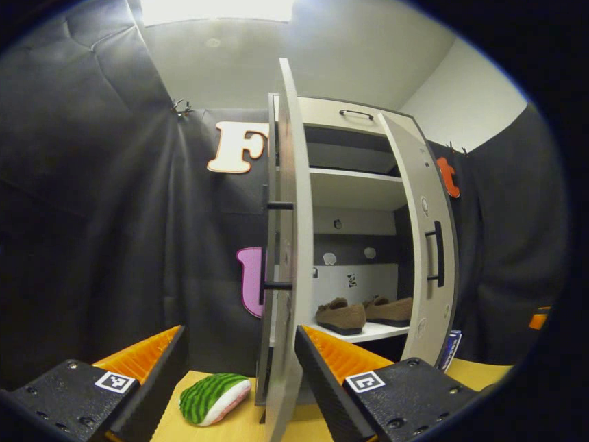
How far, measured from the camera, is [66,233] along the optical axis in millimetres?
258

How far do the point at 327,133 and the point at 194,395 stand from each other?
86.5 centimetres

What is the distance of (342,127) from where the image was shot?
0.571 meters

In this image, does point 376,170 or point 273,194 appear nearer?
point 273,194

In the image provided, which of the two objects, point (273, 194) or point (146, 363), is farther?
point (273, 194)

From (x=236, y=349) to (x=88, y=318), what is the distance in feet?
1.771

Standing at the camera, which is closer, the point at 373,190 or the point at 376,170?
the point at 373,190

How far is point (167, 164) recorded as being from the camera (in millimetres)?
741

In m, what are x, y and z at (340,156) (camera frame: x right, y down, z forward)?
(0.169, -0.250, 0.725)

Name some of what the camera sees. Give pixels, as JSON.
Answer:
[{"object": "bright light panel", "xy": [218, 2]}, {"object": "green-striped plush", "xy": [215, 398]}]

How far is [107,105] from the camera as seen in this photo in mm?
325

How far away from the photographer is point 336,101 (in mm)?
612

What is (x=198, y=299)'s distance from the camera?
688mm

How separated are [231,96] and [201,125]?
42.1 centimetres

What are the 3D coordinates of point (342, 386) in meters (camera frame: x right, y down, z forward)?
(0.028, 0.080, 0.069)

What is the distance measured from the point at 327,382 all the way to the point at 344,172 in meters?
0.538

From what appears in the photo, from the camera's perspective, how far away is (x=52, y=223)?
0.709 ft

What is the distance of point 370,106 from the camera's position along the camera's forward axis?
24.86 inches
